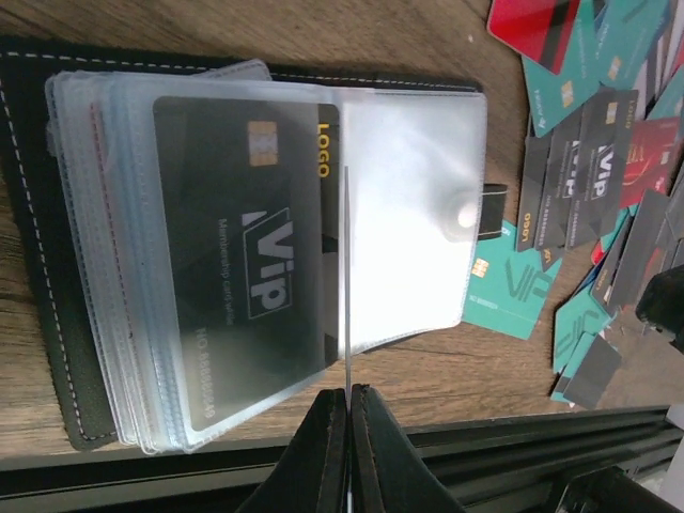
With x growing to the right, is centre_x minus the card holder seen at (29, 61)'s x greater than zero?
yes
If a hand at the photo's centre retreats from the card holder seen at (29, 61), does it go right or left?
right
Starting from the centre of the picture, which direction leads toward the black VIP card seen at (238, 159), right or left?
left
